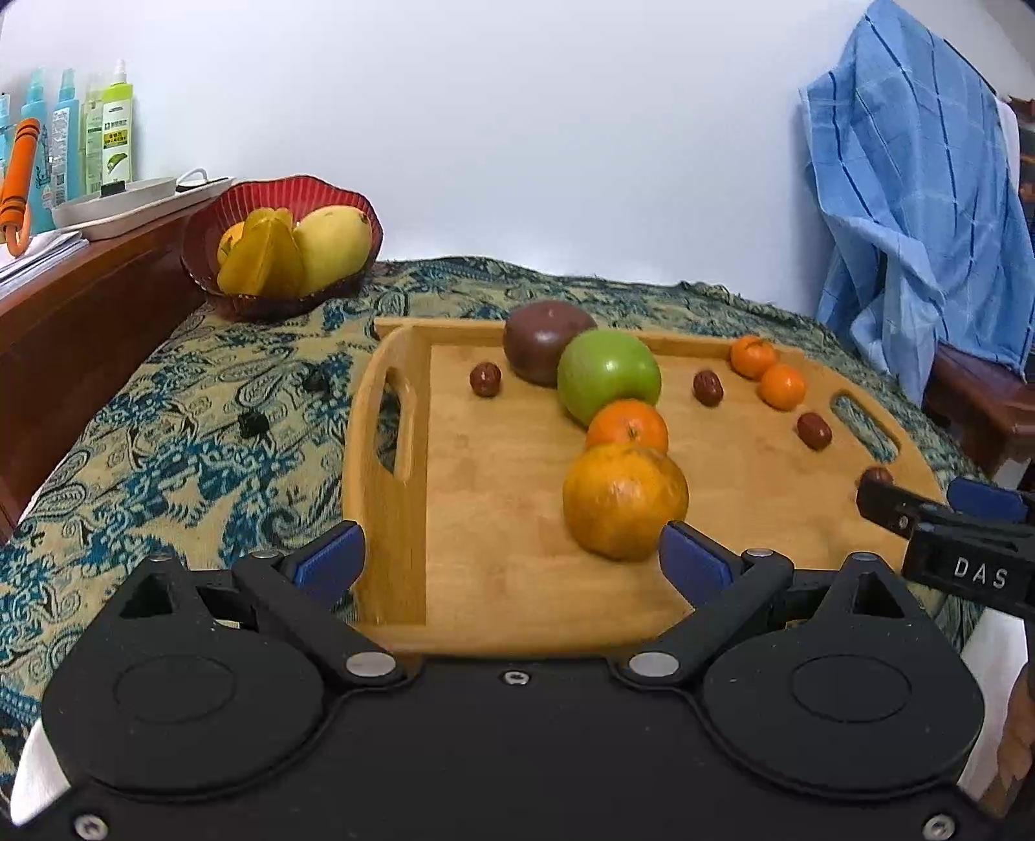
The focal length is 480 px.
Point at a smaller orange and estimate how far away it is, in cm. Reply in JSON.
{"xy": [623, 422], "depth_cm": 22.8}
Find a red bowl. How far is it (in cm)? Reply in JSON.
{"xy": [299, 194], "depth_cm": 49.5}
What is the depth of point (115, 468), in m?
0.219
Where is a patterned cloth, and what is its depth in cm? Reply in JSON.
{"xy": [163, 471], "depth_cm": 22.2}
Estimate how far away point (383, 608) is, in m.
0.151
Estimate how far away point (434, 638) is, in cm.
14.4
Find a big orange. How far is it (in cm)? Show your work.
Position in the image: (623, 491)
Endpoints: (565, 481), (680, 519)
Size in the image = sqrt((680 - 565)**2 + (519 - 481)**2) = 121 px
Actual size ~ 4.9 cm
Depth = focal length * actual size / size in the image = 480 * 4.9 / 121 = 19.4 cm
